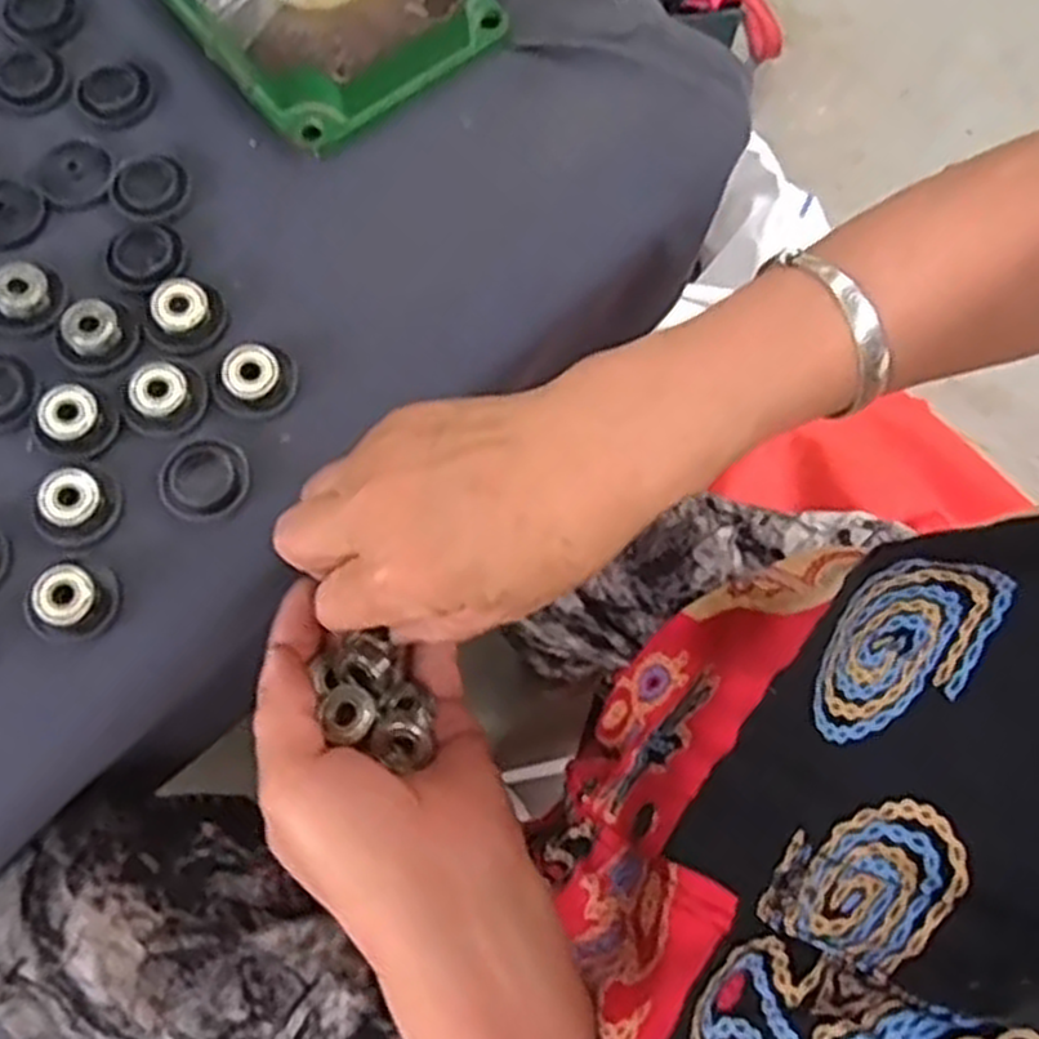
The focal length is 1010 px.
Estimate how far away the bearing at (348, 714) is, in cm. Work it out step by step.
Edges: (348, 684), (348, 746)
Real size ≈ 2.2 cm
Size in pixels = 746 − 684 = 62 px
Distance = focal length × real size ÷ size in pixels = 1010 × 2.2 ÷ 62 = 35.8 cm
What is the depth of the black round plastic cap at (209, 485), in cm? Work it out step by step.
Edges: (159, 480), (249, 480)
Real size ≈ 3.5 cm
Size in pixels = 249 − 159 = 90 px
Distance = focal length × real size ÷ size in pixels = 1010 × 3.5 ÷ 90 = 39.3 cm
